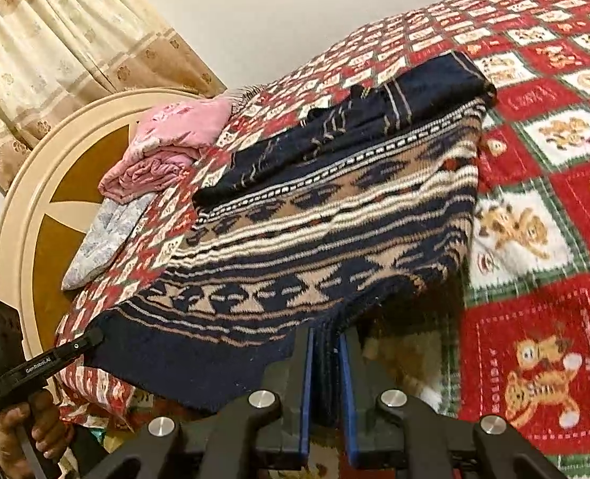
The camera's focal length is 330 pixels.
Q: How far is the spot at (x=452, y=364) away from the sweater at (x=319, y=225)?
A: Measured point to point, the spot at (x=452, y=364) and the sweater at (x=319, y=225) are 20.6cm apart.
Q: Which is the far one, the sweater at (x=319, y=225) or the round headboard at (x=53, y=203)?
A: In terms of distance to the camera, between the sweater at (x=319, y=225) and the round headboard at (x=53, y=203) the larger belongs to the round headboard.
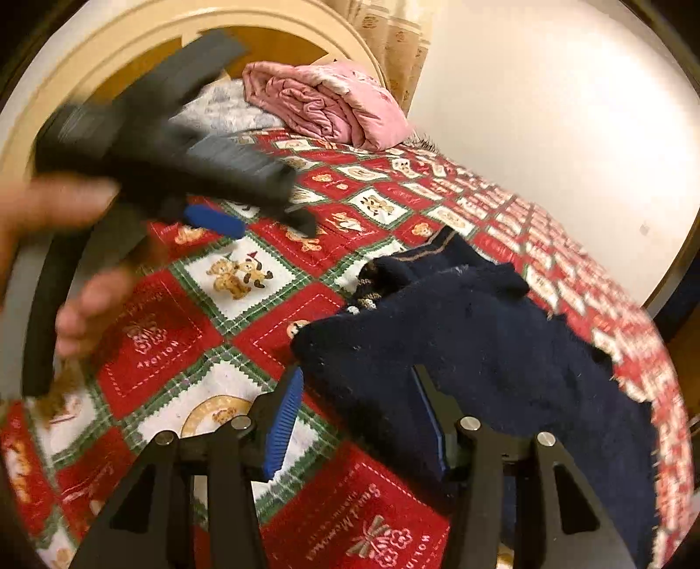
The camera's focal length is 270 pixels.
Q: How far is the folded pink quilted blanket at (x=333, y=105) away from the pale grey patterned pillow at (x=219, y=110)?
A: Measured point to point, the folded pink quilted blanket at (x=333, y=105) and the pale grey patterned pillow at (x=219, y=110) are 32.1cm apart.
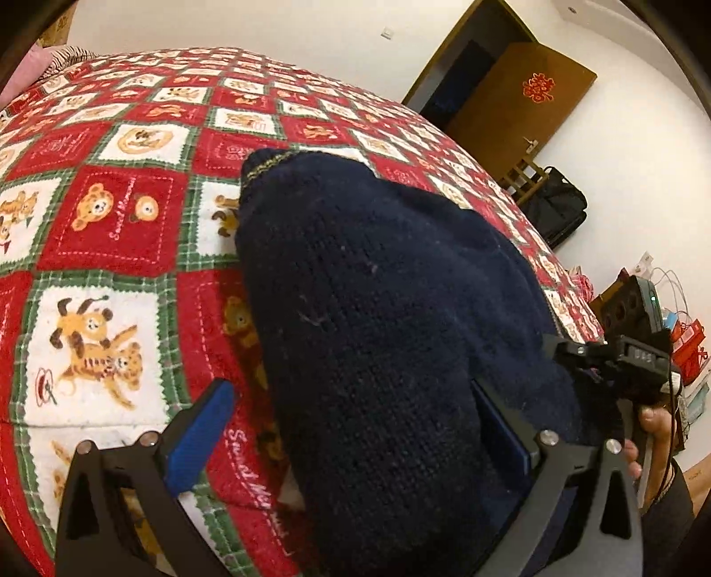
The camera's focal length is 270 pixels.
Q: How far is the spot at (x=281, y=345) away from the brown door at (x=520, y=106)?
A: Measured point to point, the spot at (x=281, y=345) and the brown door at (x=520, y=106) are 275.4cm apart.
